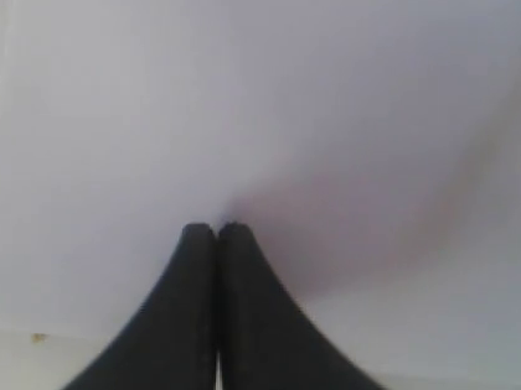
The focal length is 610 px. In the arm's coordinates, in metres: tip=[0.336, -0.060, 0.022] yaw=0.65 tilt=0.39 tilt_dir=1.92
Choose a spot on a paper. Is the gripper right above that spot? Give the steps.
Paper: pixel (274, 32)
Spot straight below the gripper: (210, 258)
Offset right in the picture ≈ 0.013 m
Offset up in the picture ≈ 0.049 m
Picture right, in the arm's axes = (cos(yaw), sin(yaw)) = (cos(0.65), sin(0.65)) = (0.796, 0.605)
Picture up, in the arm's axes = (-sin(yaw), cos(yaw)) = (-0.605, 0.796)
Move = offset right × picture right + offset up × picture up = 0.013 × (0.796, 0.605) + 0.049 × (-0.605, 0.796) = (-0.019, 0.047) m
New position = tip + move = (0.336, -0.060) + (-0.019, 0.047) = (0.317, -0.013) m
Length of the move = √((-0.019)² + 0.047²) = 0.051 m
Lined up (within 0.02 m)? 0.051 ≥ 0.02, so no
